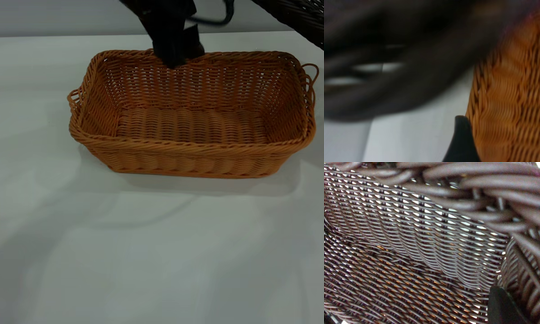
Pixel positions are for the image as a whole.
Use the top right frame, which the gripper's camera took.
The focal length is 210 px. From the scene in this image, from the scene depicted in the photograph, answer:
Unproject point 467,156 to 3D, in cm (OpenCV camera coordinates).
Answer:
(1.4, 3.0, 8.4)

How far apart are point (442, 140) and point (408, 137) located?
62 millimetres

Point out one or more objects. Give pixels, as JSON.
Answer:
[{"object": "orange wall", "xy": [506, 101]}]

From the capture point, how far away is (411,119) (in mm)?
341

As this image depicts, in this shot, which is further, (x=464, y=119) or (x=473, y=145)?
(x=464, y=119)

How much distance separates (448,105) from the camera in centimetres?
31.2

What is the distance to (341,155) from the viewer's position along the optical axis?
40.3 cm

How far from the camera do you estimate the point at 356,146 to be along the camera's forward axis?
1.277 feet

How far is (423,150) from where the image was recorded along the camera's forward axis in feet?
1.055

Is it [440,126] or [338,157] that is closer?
[440,126]

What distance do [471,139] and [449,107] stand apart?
0.212m

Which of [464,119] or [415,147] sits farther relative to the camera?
[415,147]

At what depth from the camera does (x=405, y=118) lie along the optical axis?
347mm

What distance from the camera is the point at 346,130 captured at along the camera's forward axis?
1.347 ft

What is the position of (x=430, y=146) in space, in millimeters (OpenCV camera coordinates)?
(-6, 96, 317)

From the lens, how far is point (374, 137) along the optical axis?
0.373 meters

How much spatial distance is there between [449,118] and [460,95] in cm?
3.8

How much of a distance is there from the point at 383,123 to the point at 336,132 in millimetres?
123
